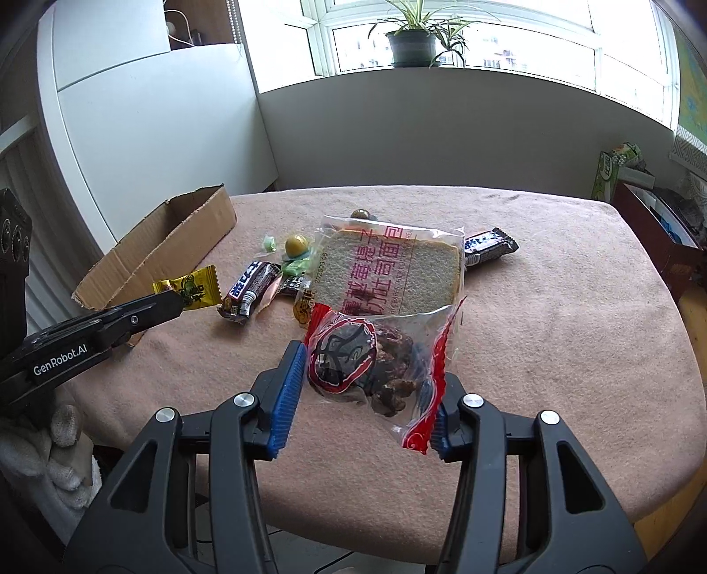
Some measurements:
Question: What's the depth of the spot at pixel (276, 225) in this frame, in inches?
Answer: about 14.1 in

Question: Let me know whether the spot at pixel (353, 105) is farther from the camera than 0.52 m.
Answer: yep

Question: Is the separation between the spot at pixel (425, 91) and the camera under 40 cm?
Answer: nope

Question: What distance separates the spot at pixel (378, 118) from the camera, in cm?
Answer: about 68.8 cm

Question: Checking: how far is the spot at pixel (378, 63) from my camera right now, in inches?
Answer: about 44.6 in

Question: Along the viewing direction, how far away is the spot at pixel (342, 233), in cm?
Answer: about 19.4 cm

